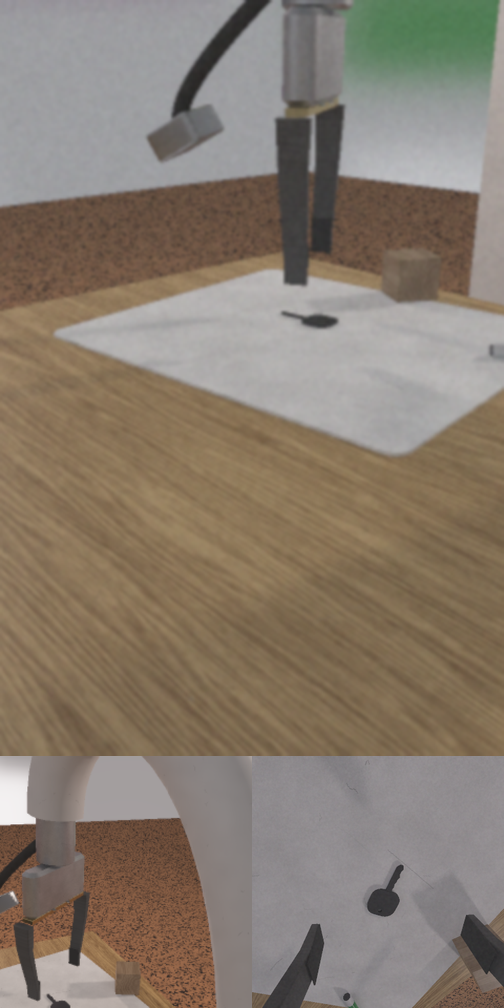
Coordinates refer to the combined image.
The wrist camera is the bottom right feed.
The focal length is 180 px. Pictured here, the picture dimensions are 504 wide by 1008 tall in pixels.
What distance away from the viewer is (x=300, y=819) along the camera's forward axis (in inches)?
5.09

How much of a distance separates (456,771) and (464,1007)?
1.93 m

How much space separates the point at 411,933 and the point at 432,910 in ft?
0.12

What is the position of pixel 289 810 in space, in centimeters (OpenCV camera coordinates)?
(-6.3, -5.0, 12.5)

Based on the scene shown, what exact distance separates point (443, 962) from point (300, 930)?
170 mm

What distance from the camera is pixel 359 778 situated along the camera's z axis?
12.2 cm

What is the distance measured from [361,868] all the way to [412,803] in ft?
0.20

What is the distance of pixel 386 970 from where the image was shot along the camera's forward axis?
0.22 metres

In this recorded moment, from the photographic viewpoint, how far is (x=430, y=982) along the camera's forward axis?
9.52 inches

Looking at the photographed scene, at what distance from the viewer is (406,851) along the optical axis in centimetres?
15.0

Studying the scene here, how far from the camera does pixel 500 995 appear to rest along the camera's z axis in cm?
151.9

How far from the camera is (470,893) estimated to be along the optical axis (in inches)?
7.03

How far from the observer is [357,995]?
239 mm

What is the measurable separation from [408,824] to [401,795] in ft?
0.07

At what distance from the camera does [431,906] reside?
0.594 feet

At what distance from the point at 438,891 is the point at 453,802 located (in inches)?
2.99

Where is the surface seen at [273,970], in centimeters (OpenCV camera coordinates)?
(-11.8, 10.0, 20.1)

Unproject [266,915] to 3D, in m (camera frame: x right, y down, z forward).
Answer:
(-0.104, 0.032, 0.165)
